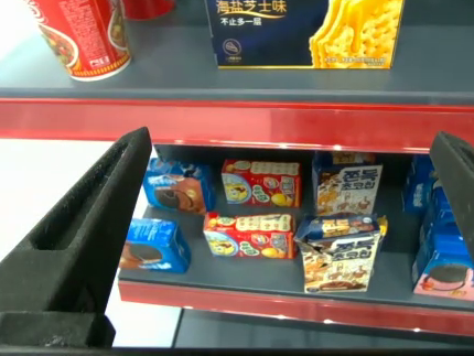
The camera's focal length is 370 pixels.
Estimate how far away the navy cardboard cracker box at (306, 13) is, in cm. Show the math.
Real size ~ 15.7 cm
Edges: (207, 13), (400, 13)
Size in pixels = 400 - 207 = 193 px
Depth = focal length * real size / size in pixels = 370 * 15.7 / 193 = 30.1 cm
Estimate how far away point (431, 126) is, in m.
0.298
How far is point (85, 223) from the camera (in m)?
0.083
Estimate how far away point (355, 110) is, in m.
0.301
